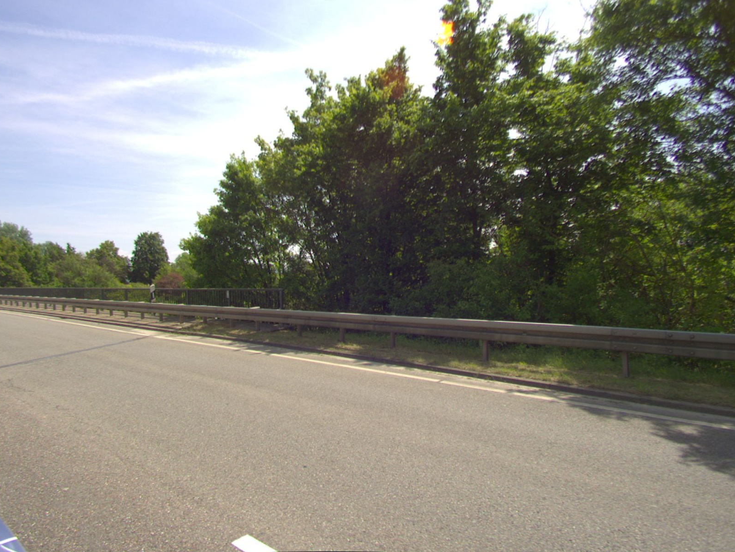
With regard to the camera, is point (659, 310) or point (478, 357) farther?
point (659, 310)

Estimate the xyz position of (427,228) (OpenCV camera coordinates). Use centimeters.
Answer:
(158, -122, 1230)

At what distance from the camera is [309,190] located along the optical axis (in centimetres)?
1365

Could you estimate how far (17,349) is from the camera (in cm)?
1120

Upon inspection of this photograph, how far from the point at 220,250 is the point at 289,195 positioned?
422 cm

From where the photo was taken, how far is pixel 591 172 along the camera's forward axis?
1191cm

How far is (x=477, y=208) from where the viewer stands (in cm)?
1119

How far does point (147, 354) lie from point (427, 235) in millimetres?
7721

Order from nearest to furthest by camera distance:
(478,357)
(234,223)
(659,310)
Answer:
1. (478,357)
2. (659,310)
3. (234,223)

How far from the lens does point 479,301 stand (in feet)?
33.3

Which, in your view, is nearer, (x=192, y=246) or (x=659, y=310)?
(x=659, y=310)

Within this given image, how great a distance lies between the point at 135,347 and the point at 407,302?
23.6 feet

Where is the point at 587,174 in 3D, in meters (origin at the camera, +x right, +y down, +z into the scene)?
(5.47, -2.47, 11.93)

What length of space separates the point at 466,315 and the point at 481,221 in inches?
90.1

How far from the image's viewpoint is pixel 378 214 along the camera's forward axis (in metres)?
12.6

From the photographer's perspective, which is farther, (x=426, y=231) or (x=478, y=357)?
(x=426, y=231)

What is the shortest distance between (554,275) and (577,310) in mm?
2666

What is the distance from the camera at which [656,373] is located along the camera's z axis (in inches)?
317

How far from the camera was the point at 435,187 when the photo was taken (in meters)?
12.5

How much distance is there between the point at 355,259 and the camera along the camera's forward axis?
45.7 ft

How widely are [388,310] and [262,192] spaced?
800cm

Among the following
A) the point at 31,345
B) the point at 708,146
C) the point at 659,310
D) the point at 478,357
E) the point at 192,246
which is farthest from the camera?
the point at 192,246

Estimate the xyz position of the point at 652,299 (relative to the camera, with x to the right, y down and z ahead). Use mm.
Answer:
(6320, 507, 10733)
